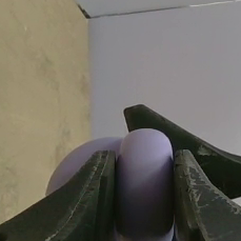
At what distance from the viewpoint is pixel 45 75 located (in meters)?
0.598

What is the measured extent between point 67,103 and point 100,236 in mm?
584

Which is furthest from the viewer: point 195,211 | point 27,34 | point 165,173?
point 27,34

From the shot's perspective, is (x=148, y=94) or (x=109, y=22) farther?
(x=109, y=22)

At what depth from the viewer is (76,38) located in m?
0.761

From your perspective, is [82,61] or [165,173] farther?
[82,61]

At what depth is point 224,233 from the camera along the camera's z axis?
7.7cm

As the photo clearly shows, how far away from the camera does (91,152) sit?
0.539 ft

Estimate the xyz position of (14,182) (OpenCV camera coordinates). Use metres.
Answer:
(-0.118, 0.069, 0.481)

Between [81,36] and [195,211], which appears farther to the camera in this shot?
[81,36]

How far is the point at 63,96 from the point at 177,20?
33.3cm

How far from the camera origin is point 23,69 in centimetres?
52.7

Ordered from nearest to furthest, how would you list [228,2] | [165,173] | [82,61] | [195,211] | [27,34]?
1. [195,211]
2. [165,173]
3. [27,34]
4. [82,61]
5. [228,2]

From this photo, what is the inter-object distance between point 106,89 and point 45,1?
0.266m

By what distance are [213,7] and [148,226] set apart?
2.574ft

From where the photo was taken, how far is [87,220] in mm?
91

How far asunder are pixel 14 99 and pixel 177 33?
45.6 cm

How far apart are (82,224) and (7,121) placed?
0.408m

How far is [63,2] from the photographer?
701 mm

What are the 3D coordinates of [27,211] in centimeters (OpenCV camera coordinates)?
(-2.0, 1.9, 9.2)

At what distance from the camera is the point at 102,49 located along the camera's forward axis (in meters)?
0.869

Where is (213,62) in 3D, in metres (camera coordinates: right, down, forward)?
(0.189, -0.118, 0.816)

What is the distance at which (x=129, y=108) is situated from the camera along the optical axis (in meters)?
0.247
